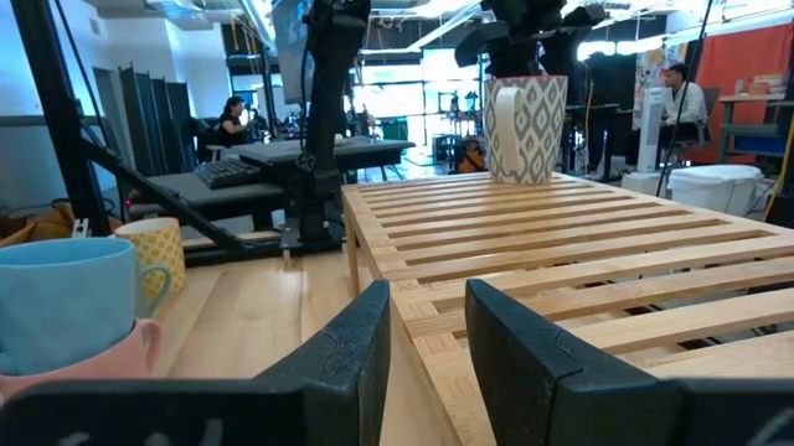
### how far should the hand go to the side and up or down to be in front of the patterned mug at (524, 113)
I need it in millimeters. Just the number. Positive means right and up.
[123, 21]

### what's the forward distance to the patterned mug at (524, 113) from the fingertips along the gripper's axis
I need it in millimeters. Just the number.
327

